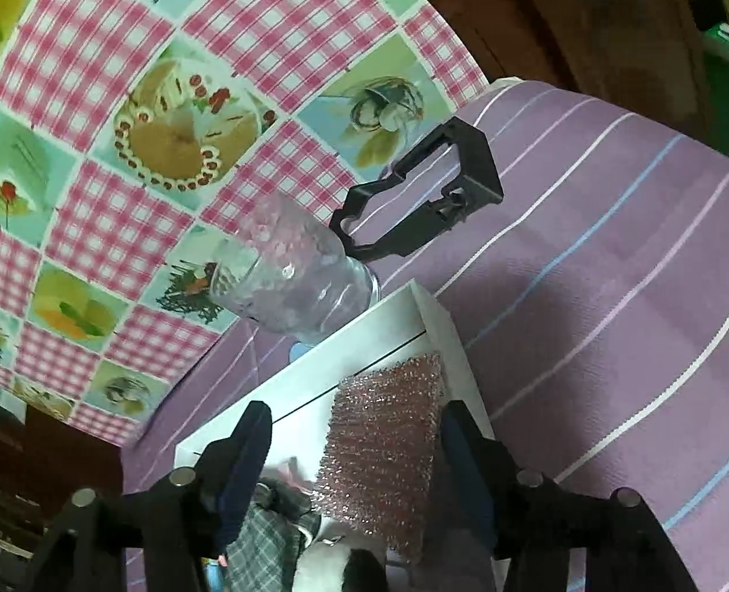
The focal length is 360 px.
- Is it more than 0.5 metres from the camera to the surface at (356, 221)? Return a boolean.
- False
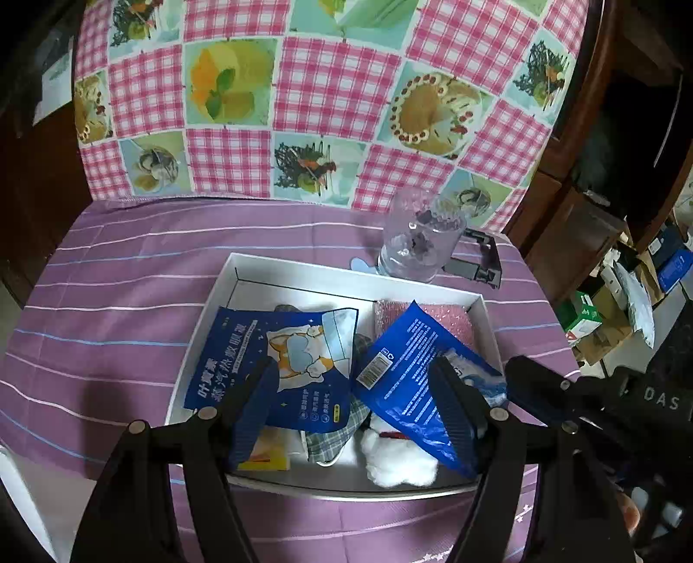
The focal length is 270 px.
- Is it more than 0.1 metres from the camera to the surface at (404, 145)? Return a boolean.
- True
